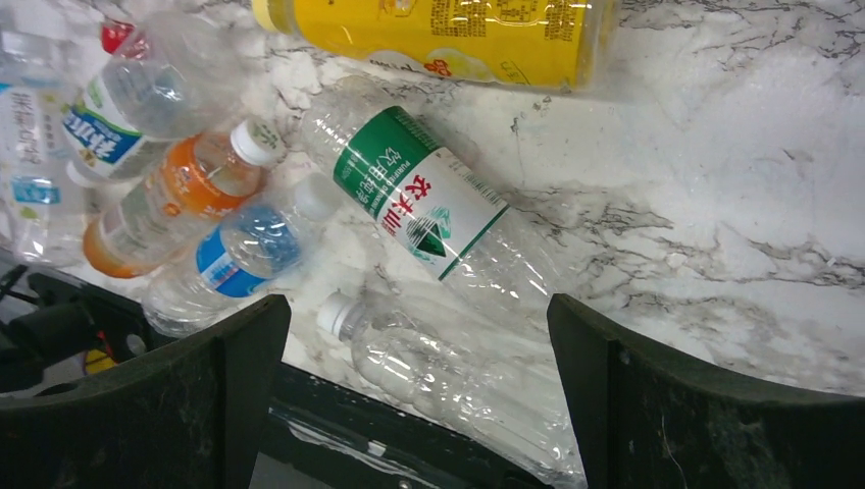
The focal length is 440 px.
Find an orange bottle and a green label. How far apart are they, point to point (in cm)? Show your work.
Orange bottle: at (211, 172), depth ~ 31.0 cm
Green label: at (392, 143), depth ~ 24.8 cm
Gap in the image plane ~ 13.4 cm
Depth gap = 31.0 - 24.8 = 6.2 cm
Straight-line distance = sqrt(gap in the image plane**2 + depth gap**2) = sqrt(13.4**2 + 6.2**2) = 14.8 cm
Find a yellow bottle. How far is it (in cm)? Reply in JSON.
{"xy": [532, 43], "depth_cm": 19.4}
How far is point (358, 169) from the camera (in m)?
0.252
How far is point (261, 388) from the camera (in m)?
0.126
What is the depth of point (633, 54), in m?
0.239
